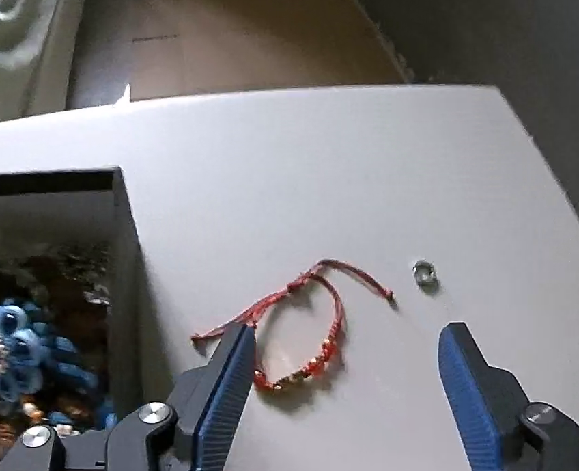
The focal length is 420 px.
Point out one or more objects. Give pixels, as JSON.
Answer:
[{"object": "red bracelet", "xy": [304, 334]}]

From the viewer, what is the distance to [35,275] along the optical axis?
15.8 cm

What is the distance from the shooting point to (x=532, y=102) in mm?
642

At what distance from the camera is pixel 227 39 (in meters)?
0.981

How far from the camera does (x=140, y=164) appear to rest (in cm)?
23.0

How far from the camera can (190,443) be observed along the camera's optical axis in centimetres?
7.3

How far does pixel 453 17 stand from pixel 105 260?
898 millimetres

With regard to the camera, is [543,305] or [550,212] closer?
[543,305]

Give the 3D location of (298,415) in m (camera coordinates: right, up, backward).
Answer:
(0.002, -0.082, -0.179)

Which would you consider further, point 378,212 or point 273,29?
point 273,29

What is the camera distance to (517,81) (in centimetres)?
66.9

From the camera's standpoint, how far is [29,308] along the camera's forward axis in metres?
0.147

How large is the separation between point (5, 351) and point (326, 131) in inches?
8.59

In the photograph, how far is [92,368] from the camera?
15.5 centimetres

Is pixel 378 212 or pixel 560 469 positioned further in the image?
pixel 378 212

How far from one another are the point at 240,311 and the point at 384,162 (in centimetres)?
13.0

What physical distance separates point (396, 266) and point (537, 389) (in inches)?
4.30

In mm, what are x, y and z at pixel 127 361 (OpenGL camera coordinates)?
(-62, -47, -146)
